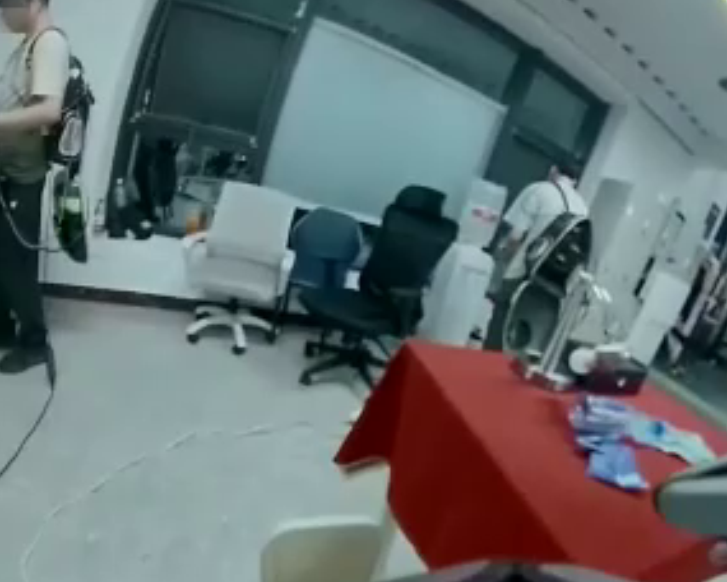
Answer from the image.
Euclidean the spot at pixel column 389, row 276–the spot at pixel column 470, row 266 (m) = 0.68
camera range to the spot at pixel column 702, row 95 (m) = 2.42
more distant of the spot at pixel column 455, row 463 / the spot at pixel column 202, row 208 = spot at pixel column 202, row 208
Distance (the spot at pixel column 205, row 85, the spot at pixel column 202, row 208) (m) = 0.78
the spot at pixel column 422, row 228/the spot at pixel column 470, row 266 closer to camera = spot at pixel column 422, row 228
